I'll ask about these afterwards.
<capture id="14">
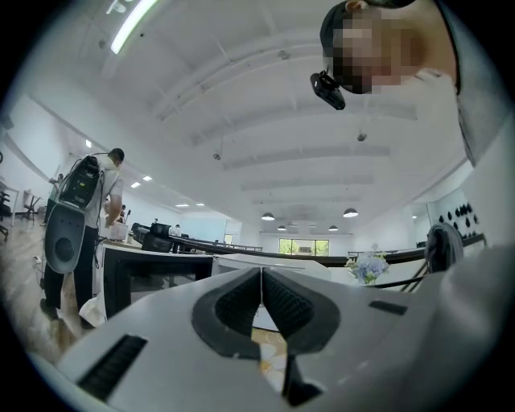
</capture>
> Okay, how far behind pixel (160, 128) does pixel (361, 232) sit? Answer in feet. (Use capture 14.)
That's about 9.7 feet.
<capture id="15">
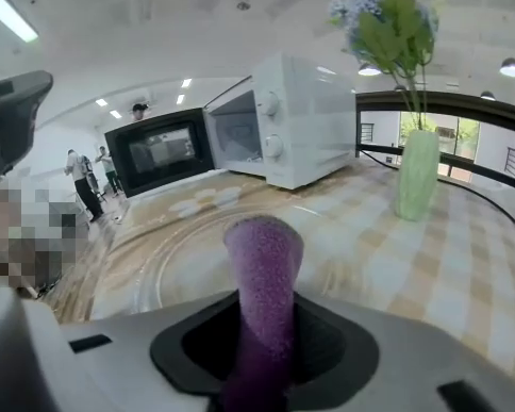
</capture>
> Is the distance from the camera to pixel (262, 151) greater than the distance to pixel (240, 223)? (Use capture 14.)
no
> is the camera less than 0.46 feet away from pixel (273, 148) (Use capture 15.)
no
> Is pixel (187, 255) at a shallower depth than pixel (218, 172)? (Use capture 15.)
yes
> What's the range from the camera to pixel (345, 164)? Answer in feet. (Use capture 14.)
10.7 feet from the camera.
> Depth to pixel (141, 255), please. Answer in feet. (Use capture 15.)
Roughly 0.6 feet.
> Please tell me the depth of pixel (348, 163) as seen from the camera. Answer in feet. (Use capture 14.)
Roughly 10.4 feet from the viewpoint.
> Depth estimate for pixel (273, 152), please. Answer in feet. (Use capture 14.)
It's roughly 11.2 feet from the lens.
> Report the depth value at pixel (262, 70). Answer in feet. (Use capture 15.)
The camera is 0.8 feet from pixel (262, 70).
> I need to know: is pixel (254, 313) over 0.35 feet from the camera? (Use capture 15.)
no
